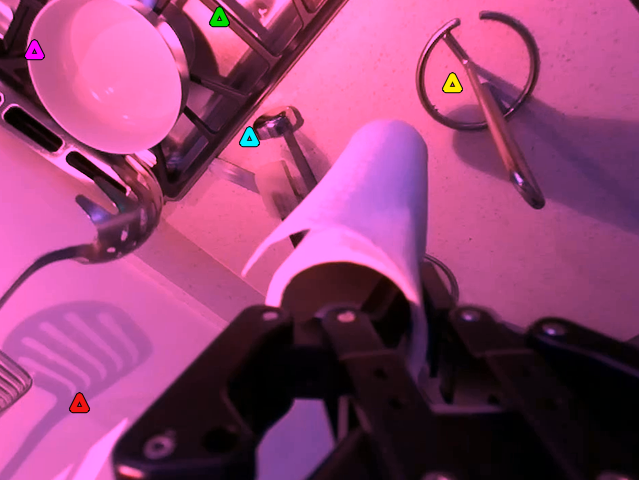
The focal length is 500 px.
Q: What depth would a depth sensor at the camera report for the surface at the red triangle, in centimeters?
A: 54.2 centimeters
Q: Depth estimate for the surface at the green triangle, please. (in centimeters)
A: 55.5 centimeters
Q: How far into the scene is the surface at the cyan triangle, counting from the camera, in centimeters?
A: 67.0 centimeters
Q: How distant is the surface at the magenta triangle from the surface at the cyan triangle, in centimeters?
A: 26.2 centimeters
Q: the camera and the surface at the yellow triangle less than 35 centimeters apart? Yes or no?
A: No
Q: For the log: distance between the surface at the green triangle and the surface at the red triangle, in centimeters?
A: 45.3 centimeters
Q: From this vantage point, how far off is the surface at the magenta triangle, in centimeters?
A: 54.3 centimeters
